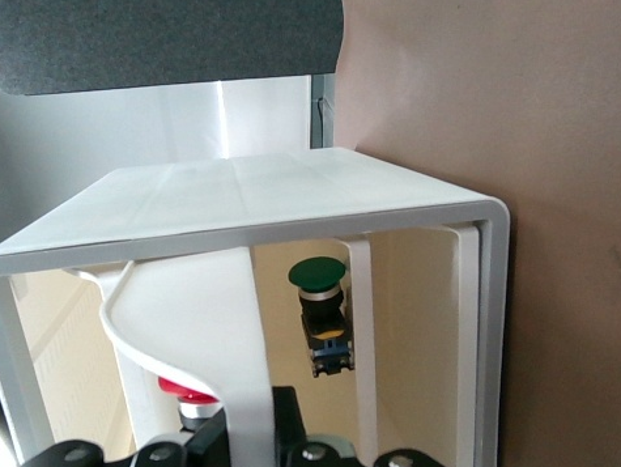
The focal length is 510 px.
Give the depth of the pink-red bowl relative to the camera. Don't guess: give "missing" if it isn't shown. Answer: missing
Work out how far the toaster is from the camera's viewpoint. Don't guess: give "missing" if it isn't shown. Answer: missing
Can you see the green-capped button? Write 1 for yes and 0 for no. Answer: 1
